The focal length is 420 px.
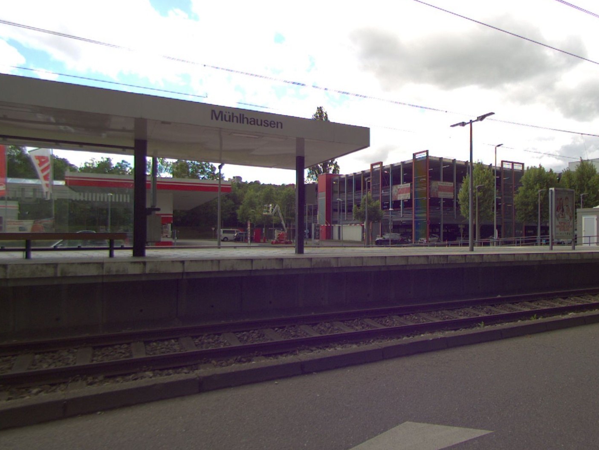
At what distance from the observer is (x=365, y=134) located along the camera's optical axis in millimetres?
9275

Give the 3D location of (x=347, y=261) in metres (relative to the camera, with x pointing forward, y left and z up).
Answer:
(8.61, -1.01, -0.71)

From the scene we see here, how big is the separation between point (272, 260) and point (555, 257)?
877cm

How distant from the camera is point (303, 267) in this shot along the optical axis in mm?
8372

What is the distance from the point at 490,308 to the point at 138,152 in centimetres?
817

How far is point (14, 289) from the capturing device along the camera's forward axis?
705cm

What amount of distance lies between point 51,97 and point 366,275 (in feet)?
22.1

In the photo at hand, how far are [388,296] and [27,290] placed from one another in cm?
698

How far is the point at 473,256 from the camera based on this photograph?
10130 mm

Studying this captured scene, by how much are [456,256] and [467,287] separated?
1.56 metres

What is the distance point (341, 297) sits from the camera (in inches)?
367

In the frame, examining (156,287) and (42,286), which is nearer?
(42,286)

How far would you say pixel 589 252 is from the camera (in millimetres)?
12174

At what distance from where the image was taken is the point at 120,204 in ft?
30.4

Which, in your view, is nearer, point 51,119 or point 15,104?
point 15,104

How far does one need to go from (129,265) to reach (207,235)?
7414 cm

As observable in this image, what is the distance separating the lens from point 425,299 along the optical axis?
28.6 feet

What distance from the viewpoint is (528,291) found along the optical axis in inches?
391

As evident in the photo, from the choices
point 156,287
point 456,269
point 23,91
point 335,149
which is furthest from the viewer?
point 456,269

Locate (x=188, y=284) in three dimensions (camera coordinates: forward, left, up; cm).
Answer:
(808, 204, -107)

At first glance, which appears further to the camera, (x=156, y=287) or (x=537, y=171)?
(x=537, y=171)

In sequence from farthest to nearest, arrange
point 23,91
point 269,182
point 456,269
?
point 269,182 → point 456,269 → point 23,91

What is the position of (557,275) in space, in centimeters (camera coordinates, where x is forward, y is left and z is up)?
(1260, -820, -153)
